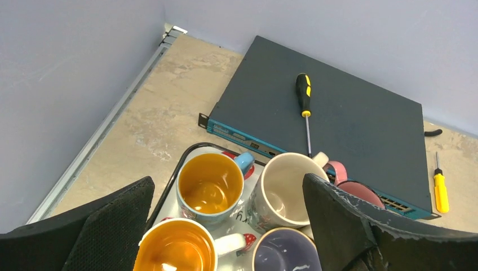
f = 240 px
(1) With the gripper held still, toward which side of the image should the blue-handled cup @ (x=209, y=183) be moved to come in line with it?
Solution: Right
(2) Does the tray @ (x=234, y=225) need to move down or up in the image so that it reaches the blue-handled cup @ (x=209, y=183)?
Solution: Up
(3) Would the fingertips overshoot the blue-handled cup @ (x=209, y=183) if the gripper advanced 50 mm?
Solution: No
